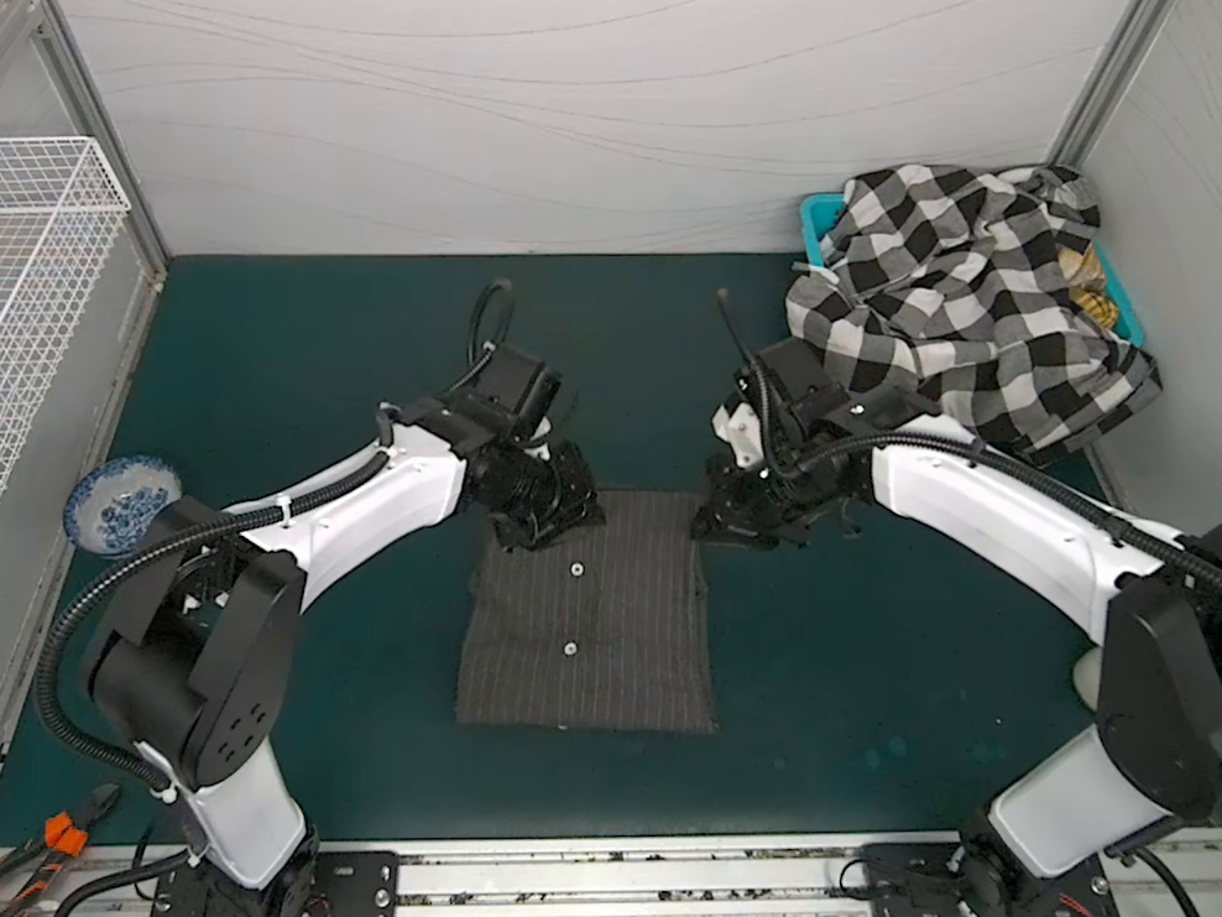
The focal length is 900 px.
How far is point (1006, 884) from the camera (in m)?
0.655
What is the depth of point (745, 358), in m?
0.725
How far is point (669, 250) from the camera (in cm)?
125.9
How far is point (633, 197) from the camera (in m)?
1.212
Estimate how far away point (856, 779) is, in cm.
82.8
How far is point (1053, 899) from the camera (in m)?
0.693
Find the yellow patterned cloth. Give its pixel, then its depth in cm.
(1081, 270), 108.0 cm
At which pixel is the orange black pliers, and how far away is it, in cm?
(67, 834), 76.8 cm
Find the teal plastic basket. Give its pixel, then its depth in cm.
(819, 212), 116.9 cm
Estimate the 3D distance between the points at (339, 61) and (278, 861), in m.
0.805
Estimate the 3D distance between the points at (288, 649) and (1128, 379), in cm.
92.3
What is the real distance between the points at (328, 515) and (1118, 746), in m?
0.460
